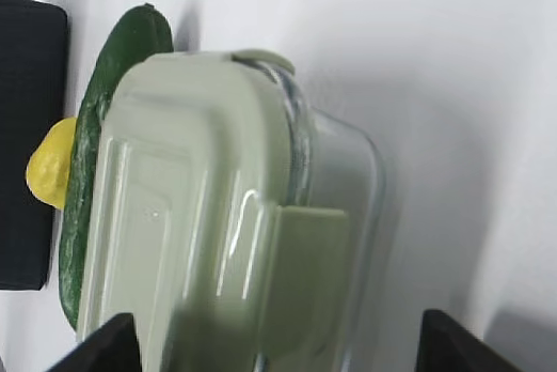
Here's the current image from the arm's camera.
**Question:** which way does the cucumber at 142,34 need to move to get to the lemon at 49,163? left or right?
**Answer:** left

**Question:** Tell me if the lemon at 49,163 is up or down from the cucumber at 142,34 in this photo.
**Answer:** down

